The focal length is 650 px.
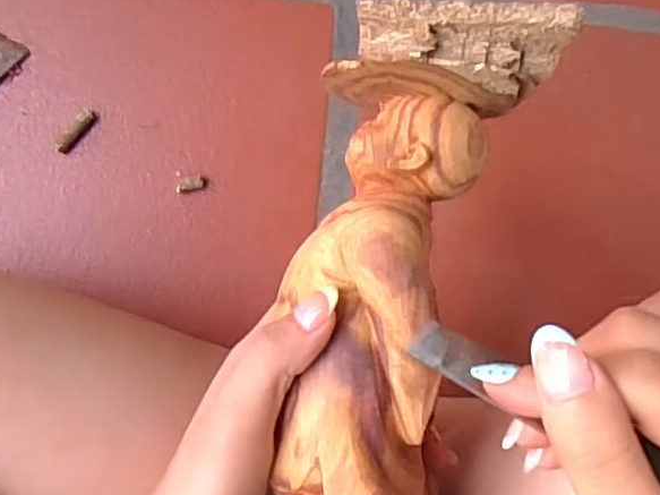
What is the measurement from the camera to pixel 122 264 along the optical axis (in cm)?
39.0

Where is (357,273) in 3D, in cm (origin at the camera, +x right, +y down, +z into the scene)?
(1.0, 0.9, 22.5)

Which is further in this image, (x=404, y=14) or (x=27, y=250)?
(x=27, y=250)

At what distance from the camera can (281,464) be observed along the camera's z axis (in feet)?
0.752

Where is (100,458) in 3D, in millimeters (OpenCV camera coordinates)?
(-91, 84, 266)

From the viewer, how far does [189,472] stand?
22.8cm

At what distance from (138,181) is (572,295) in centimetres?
26.9

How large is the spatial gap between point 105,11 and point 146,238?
0.147 metres

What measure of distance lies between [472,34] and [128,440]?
20.6 cm

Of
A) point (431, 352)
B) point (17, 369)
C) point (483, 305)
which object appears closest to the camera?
point (431, 352)

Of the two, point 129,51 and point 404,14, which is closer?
point 404,14

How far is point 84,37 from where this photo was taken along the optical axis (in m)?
0.410

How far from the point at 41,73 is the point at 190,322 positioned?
0.180 meters

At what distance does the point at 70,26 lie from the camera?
0.412 m

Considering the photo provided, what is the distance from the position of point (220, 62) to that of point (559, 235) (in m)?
0.232

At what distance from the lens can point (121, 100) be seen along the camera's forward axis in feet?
1.324

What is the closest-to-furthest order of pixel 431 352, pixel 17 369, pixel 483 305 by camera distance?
pixel 431 352, pixel 17 369, pixel 483 305

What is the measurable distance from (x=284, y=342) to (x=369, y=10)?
0.115 meters

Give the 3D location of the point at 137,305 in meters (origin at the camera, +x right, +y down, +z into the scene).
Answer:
(-0.111, 0.033, 0.383)

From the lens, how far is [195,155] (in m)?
0.399

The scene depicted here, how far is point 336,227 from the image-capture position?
0.766ft

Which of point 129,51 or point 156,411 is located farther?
point 129,51

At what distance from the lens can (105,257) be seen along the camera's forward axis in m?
0.392
